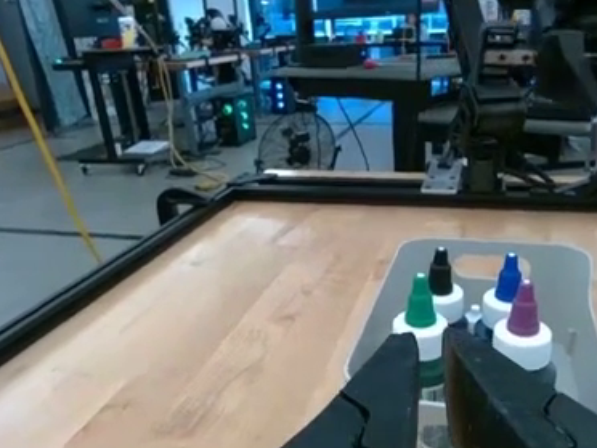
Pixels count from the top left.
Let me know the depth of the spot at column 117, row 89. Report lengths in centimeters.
414.7 cm.
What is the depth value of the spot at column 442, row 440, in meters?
0.232 m.
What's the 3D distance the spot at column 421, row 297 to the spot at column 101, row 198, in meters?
3.664 m.
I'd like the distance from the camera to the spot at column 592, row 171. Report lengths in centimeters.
67.7 cm.
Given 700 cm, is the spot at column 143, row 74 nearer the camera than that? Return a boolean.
True
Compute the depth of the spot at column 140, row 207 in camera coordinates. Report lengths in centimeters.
337.3 cm.
